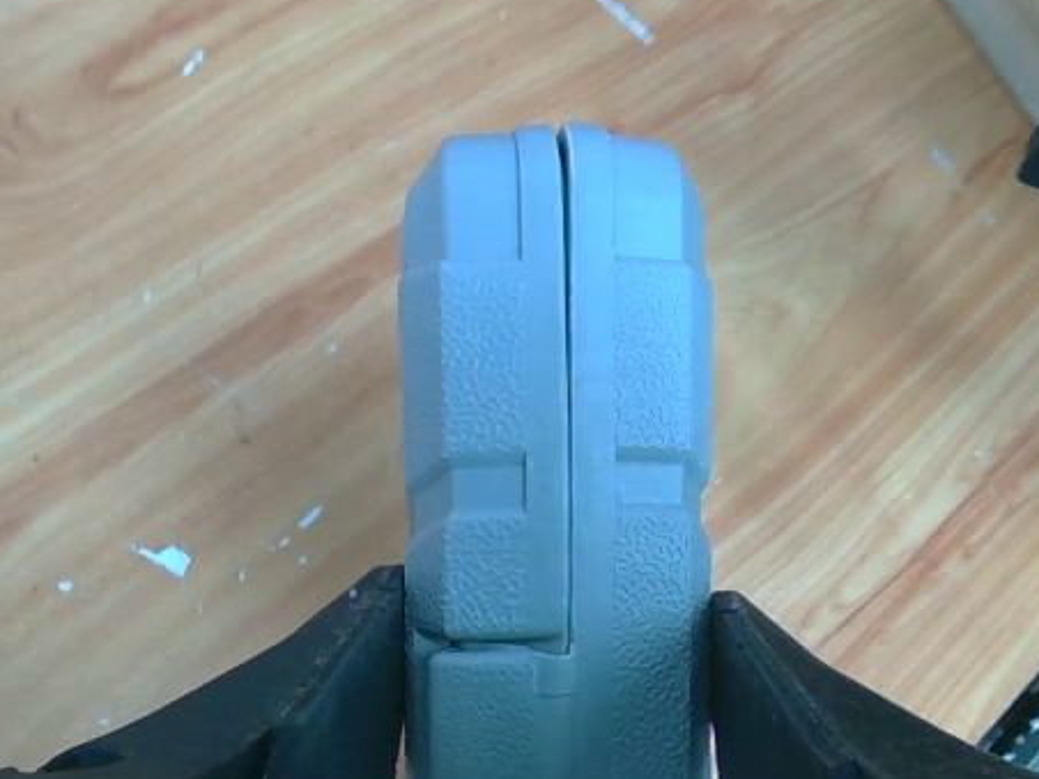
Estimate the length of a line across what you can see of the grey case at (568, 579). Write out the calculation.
Actual size ≈ 4.4 cm
Endpoints: (408, 579), (709, 579)
Apparent size = 709 - 408 = 301 px
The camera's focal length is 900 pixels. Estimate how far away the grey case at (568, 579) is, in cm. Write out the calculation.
Depth = focal length × actual size / apparent size = 900 × 4.4 / 301 = 13.2 cm
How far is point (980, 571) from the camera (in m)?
0.34
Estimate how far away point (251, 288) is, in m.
0.28
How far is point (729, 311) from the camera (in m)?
0.33
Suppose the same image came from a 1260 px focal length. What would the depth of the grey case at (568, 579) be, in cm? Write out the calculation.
Depth = focal length × actual size / apparent size = 1260 × 4.4 / 301 = 18.4 cm
